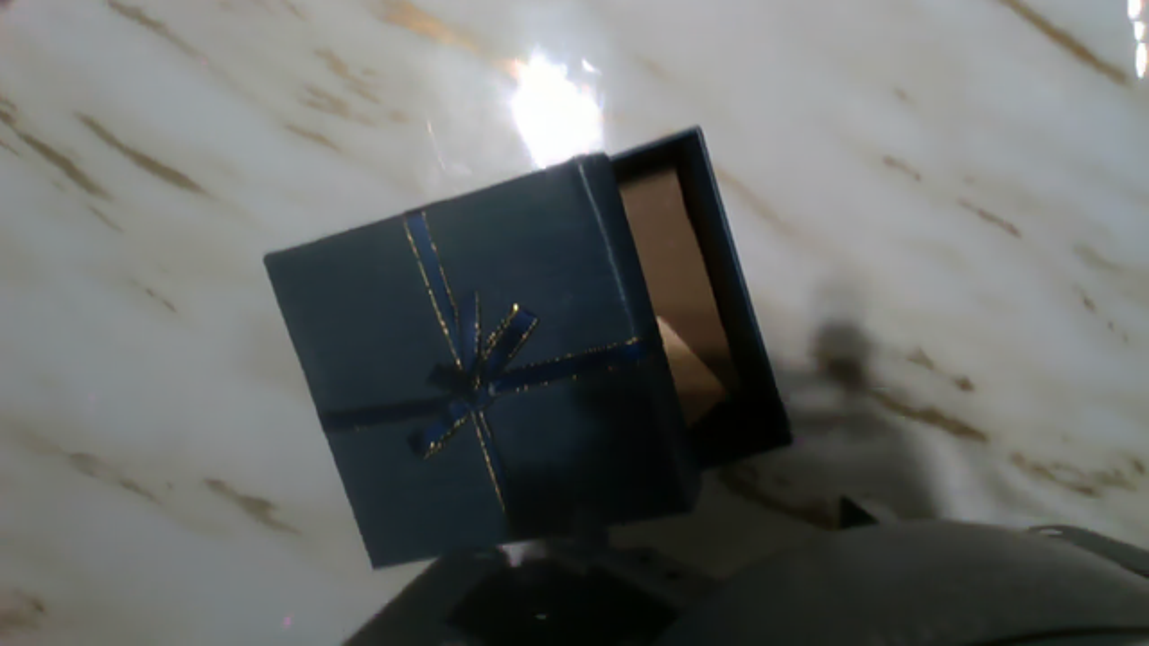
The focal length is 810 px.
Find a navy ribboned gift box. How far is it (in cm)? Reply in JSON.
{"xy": [525, 325], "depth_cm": 32.6}
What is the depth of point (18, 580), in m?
0.431
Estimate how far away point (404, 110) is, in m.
0.404
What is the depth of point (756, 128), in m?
0.409
